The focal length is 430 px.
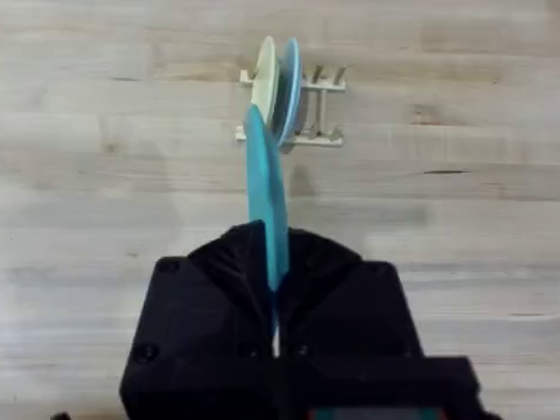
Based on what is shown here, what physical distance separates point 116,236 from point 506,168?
0.482 meters

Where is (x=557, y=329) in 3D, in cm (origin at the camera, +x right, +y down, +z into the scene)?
(33.6, 14.5, 52.7)

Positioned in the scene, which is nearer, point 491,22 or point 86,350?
point 86,350

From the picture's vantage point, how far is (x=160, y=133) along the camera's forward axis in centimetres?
50.9

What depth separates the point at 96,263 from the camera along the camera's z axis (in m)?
0.498

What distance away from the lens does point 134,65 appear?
0.511 metres

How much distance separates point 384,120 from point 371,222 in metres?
0.126

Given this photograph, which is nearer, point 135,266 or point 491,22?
point 135,266

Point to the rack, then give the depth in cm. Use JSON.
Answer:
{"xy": [321, 141], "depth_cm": 50.5}

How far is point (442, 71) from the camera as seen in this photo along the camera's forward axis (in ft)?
1.750

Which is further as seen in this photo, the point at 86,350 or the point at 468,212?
the point at 468,212

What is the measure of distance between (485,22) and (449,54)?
0.063 m

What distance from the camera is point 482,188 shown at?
53.0 cm

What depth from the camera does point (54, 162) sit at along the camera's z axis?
500 millimetres

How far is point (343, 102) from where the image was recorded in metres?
0.524

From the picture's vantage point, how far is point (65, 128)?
50.3 cm

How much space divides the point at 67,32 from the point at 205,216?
0.922ft

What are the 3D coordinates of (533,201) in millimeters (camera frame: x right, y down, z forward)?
(312, -11, 533)

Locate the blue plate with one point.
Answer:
(268, 200)
